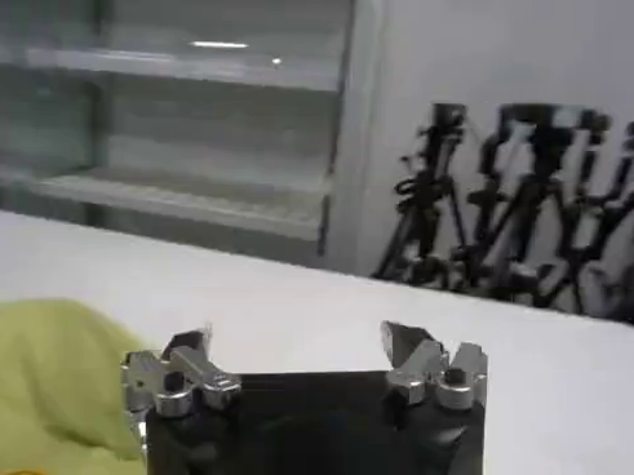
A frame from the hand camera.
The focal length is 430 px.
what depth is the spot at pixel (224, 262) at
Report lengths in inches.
24.3 inches

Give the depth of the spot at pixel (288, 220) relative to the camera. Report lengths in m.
1.100 metres

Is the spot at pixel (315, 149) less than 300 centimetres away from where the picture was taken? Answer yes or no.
Yes

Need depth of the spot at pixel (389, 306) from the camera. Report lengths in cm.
54.4 centimetres

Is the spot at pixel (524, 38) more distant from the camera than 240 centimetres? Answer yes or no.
No

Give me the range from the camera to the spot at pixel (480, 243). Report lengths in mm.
1177 millimetres

